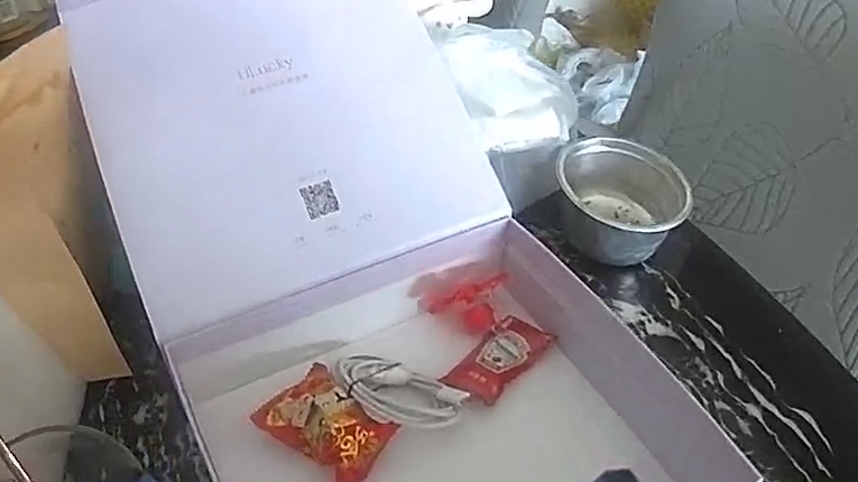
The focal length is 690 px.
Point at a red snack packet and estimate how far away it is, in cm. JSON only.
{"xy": [514, 345], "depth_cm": 40.9}
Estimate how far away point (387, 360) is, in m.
0.412
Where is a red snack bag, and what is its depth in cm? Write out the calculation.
Pixel: (308, 416)
Edges: (284, 389), (372, 464)
Apparent size = sqrt((372 - 284)^2 + (464 - 389)^2) = 116 px
True size: about 6.1 cm
Depth = focal length * true size / apparent size = 690 * 6.1 / 116 = 36.3 cm
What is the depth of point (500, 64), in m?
0.462
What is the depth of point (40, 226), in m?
0.326
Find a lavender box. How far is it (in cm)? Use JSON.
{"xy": [296, 168], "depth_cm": 39.0}
